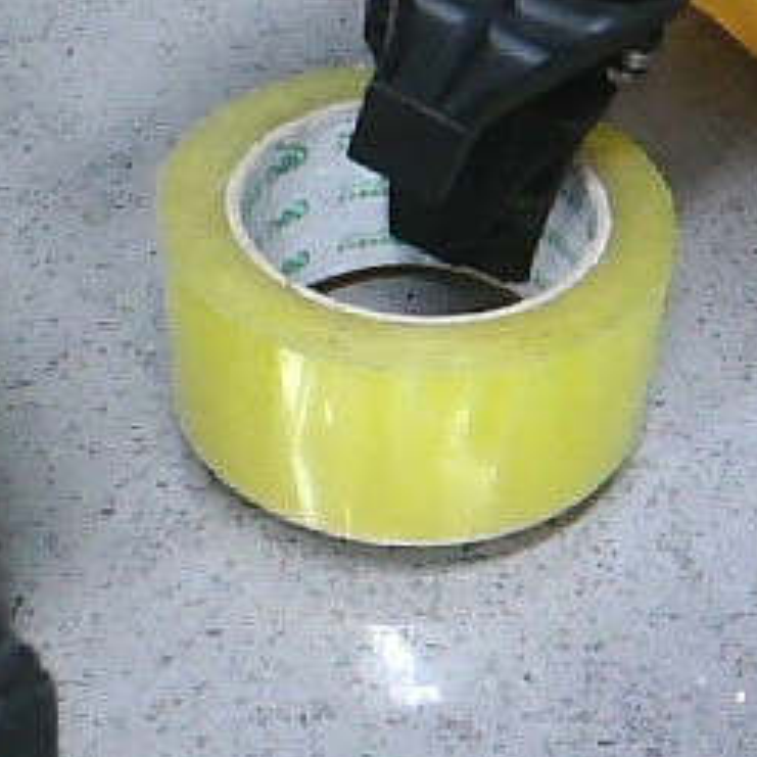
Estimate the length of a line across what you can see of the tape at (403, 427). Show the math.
Real size ≈ 10.3 cm
Edge pixels: (165, 267), (652, 364)
Size in pixels = √((652 - 165)² + (364 - 267)²) = 497 px
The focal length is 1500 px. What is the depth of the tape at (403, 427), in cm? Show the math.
Distance = focal length × real size / size in pixels = 1500 × 10.3 / 497 = 31.1 cm
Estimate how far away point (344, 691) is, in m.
0.31
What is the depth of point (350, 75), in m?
0.35
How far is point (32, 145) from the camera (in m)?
0.41
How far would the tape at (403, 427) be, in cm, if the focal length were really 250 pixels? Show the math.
Distance = focal length × real size / size in pixels = 250 × 10.3 / 497 = 5.2 cm
